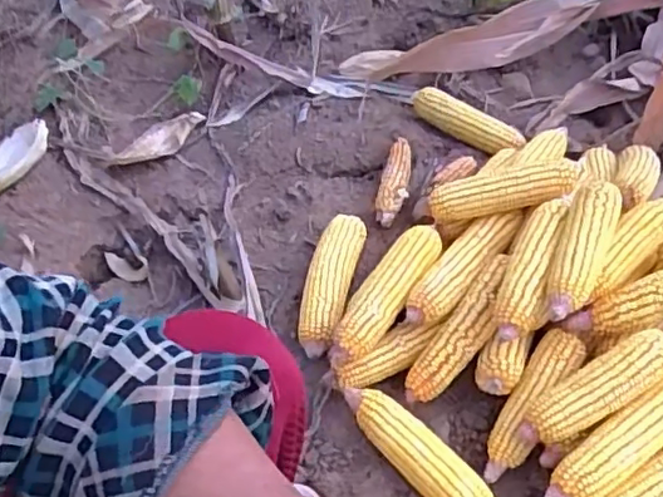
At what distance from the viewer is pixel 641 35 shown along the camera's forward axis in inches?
50.58

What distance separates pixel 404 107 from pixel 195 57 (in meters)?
0.452

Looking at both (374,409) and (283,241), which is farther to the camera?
(283,241)

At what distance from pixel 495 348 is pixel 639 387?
157mm

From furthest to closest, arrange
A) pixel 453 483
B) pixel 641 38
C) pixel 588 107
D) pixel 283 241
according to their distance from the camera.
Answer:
1. pixel 641 38
2. pixel 588 107
3. pixel 283 241
4. pixel 453 483

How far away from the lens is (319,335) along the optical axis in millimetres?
871

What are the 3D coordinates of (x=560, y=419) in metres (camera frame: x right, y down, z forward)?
(0.242, 0.181, 0.727)

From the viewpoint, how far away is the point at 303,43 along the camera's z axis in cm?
142.9

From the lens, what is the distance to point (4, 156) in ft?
3.991

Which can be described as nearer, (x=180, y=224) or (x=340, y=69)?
(x=180, y=224)

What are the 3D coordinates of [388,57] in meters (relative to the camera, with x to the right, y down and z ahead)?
(0.106, -0.356, 1.294)

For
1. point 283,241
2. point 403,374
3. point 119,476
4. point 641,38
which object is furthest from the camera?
point 641,38

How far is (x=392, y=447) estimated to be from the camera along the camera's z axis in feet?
2.492

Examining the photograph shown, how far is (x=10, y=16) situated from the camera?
160.7 cm

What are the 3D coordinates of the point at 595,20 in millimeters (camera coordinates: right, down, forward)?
(486, -419, 1262)

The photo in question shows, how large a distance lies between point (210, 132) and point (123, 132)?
18.2cm

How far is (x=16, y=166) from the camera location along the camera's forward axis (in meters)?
1.214

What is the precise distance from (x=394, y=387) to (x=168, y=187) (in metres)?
0.566

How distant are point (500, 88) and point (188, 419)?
3.410 feet

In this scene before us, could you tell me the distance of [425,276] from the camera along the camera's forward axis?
2.761ft

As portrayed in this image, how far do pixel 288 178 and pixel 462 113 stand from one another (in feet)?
1.002

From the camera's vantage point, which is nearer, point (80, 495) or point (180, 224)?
point (80, 495)

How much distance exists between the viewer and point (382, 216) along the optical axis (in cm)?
99.3
